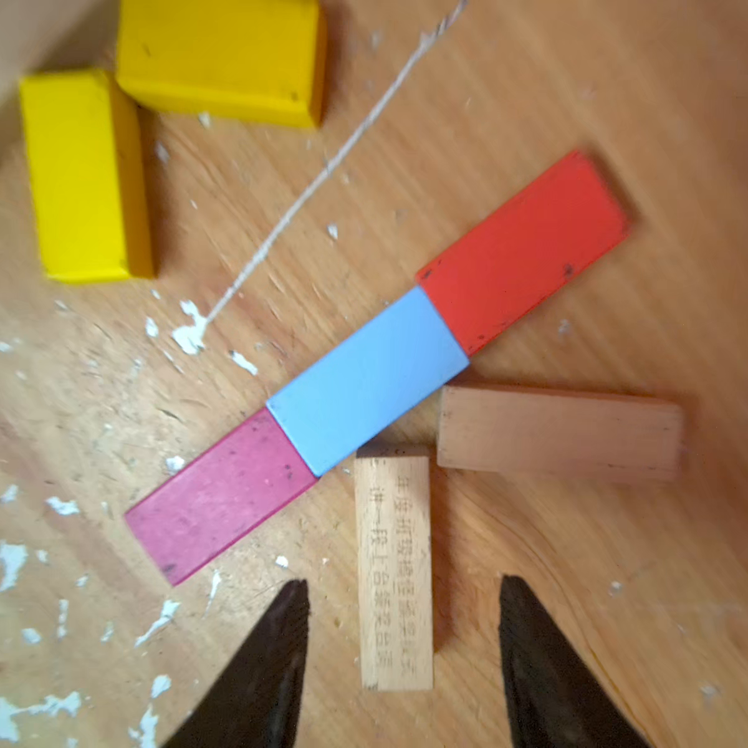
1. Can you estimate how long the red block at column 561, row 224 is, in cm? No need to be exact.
Around 6 centimetres long.
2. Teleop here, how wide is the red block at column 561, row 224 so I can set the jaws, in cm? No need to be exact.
About 3 centimetres, judging by the image.
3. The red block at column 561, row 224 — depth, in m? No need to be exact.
About 0.13 metres.
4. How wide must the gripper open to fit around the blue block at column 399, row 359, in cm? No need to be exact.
Something like 3 centimetres.
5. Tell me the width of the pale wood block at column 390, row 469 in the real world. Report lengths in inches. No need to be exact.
Around 1 inch across.
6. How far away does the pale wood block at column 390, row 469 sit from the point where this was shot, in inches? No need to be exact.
Depth: 5 inches.
